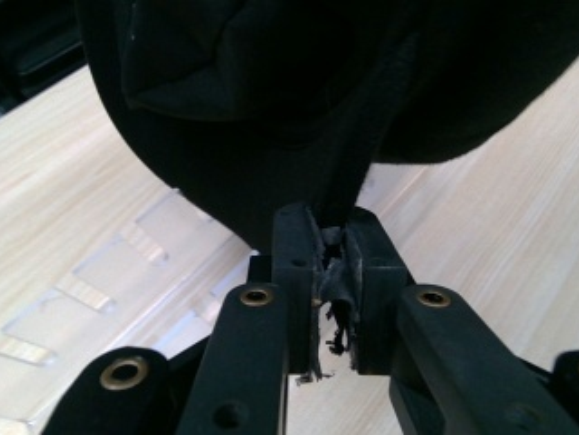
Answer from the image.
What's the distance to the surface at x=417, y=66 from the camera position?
About 9.4 centimetres.
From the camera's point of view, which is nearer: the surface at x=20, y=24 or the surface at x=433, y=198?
The surface at x=433, y=198.
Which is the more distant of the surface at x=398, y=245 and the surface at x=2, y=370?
The surface at x=398, y=245.
